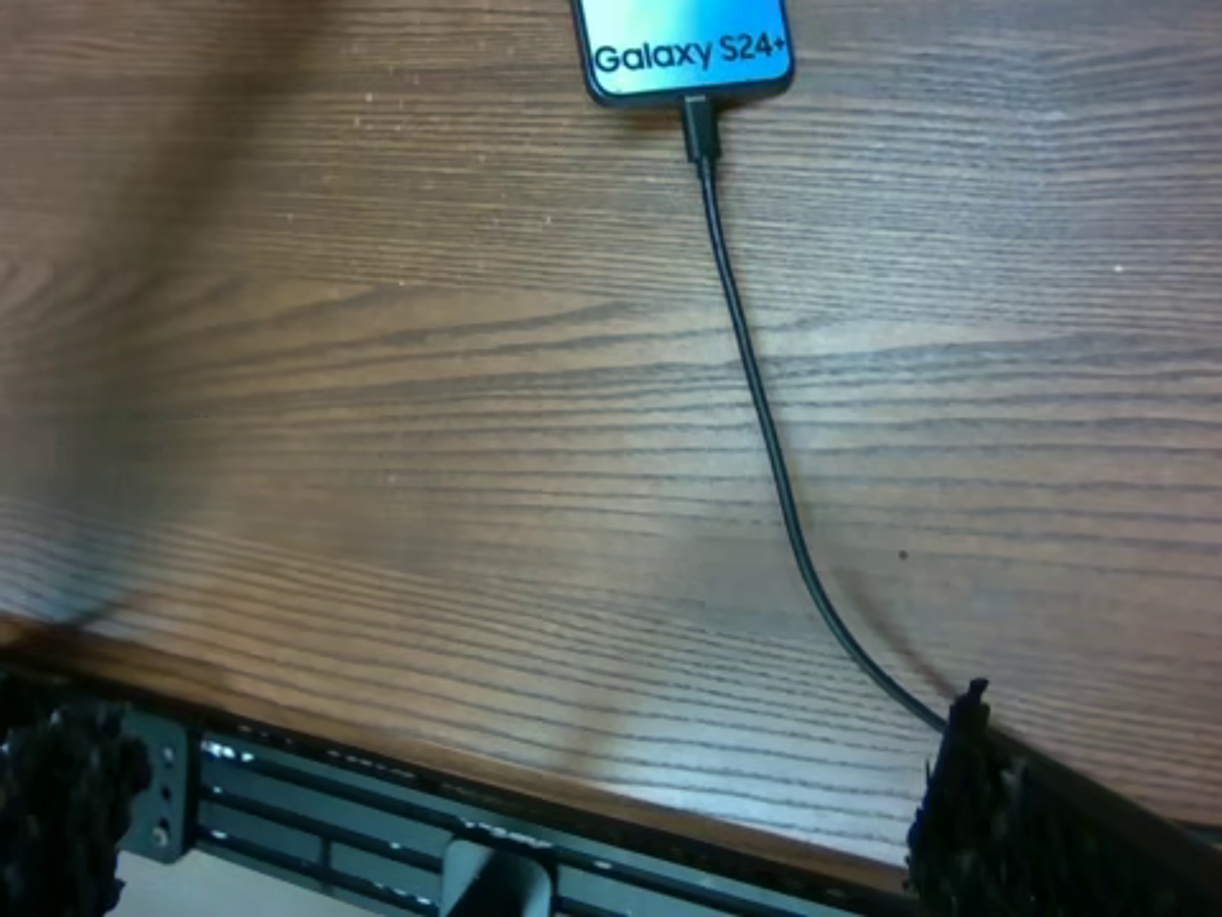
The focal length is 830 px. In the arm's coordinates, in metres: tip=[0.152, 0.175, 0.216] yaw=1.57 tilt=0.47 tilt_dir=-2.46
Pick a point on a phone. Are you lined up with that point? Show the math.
Phone: pixel (670, 49)
Where the gripper would land: (724, 510)
Gap right in the picture ≈ -0.021 m
Gap up in the picture ≈ 0.166 m
Picture right, in the arm's axes = (cos(yaw), sin(yaw)) = (cos(1.57), sin(1.57)) = (0.001, 1.000)
Picture up, in the arm's axes = (-sin(yaw), cos(yaw)) = (-1.000, 0.001)
Move = gap right · picture right + gap up · picture up = -0.021 · (0.001, 1.000) + 0.166 · (-1.000, 0.001) = (-0.166, -0.021) m
New position = tip + move = (0.152, 0.175) + (-0.166, -0.021) = (-0.014, 0.154) m
Length of the move = √((-0.166)² + (-0.021)²) = 0.167 m
Lined up (within 0.02 m)? 0.167 ≥ 0.02, so no
